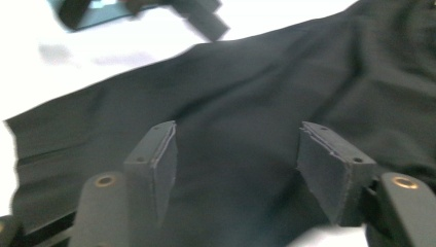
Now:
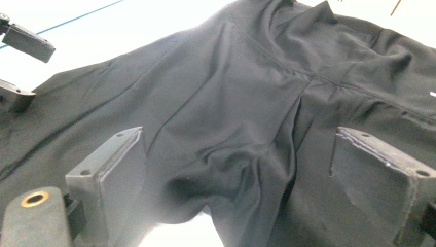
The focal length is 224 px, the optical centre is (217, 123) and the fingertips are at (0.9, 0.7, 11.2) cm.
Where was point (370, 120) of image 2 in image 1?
out of view
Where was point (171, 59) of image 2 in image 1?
[307, 49]
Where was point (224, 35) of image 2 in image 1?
[364, 32]
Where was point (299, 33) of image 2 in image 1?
out of view
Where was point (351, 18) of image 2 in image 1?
out of view
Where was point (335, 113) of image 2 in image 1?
out of view
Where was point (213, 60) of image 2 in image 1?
[353, 58]
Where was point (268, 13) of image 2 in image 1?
[412, 15]
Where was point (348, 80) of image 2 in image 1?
out of view
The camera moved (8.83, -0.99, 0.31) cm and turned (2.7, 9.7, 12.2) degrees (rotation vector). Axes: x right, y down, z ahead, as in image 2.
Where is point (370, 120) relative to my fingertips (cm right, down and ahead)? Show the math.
In image 1: out of view, so can't triangulate
Estimated depth ≈ 18.5 cm
Right of the camera ≈ 12.8 cm
Down from the camera ≈ -0.2 cm
Offset = (right, down, depth) − fingertips = (12.8, -0.2, 18.5) − (0.9, 0.7, 11.2) = (11.9, -0.9, 7.3) cm
Between the fingers? no
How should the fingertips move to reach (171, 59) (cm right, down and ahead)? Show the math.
In image 1: (307, 49)
Lens distortion: small
With the camera's turn undone = (307, 49) rotated by (-2.7, -9.7, -12.2) degrees = (249, 51)
Disparity in x = 249 − 171 = 78 px
Pixels from centre = 249 − 217 = 32 px
Depth = (focal length × move right − pixels from centre × move ahead) / disparity = (224 × 8.83 − 32 × 0.31) / 78 = (1977.92 − 9.92) / 78 = 1968 / 78 = 25.2 cm
Right of the camera = (x − centre x) × depth / focal length = (171 − 217) × 25.2 / 224 = -5.2 cm
Down from the camera = (y − centre y) × depth / focal length = (59 − 123) × 25.2 / 224 = -7.2 cm
Offset = (right, down, depth) − fingertips = (-5.2, -7.2, 25.2) − (0.9, 0.7, 11.2) = (-6.1, -7.9, 14.0) cm
Between the fingers? no
